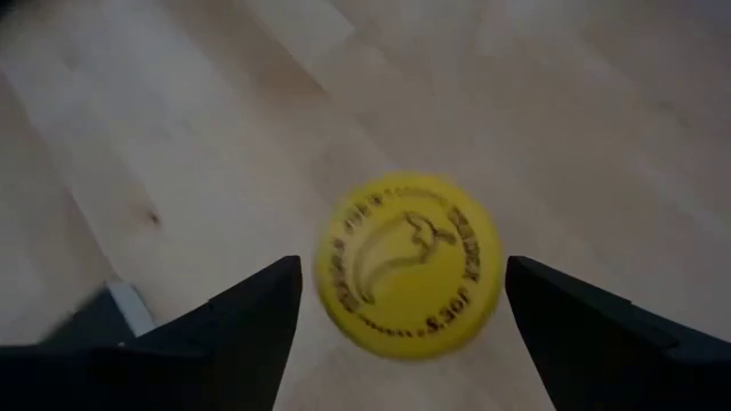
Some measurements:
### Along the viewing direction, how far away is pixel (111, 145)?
0.261 meters.

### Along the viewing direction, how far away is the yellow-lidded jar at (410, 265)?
0.089 meters.

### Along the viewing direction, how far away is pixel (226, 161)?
0.240 meters.

